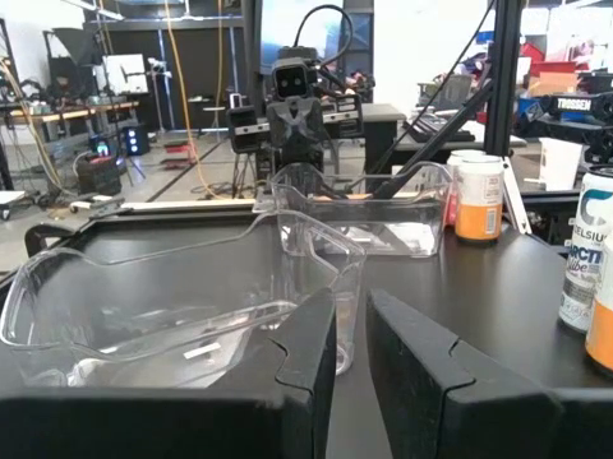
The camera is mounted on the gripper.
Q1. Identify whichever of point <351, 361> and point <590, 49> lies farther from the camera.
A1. point <590, 49>

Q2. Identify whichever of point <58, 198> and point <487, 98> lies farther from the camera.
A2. point <58, 198>

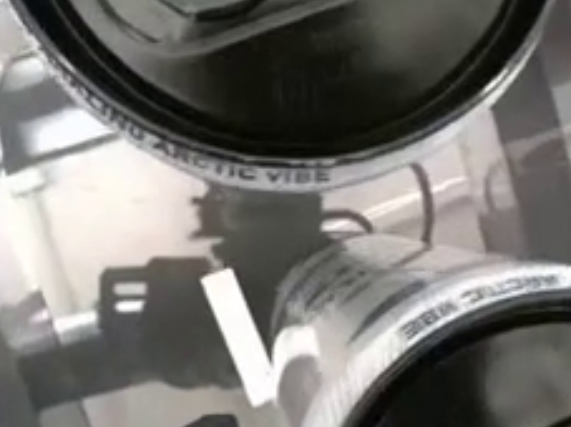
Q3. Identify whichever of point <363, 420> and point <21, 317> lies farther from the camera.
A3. point <21, 317>

